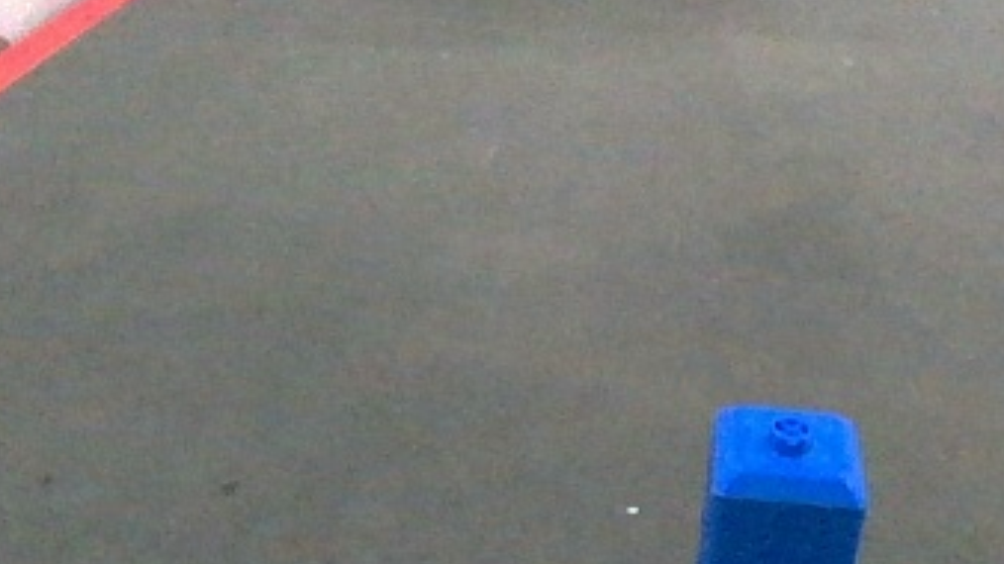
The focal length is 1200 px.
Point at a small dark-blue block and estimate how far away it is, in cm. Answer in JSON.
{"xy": [788, 491], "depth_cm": 34.5}
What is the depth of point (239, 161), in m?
0.73
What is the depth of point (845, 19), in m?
1.08
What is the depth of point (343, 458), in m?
0.47
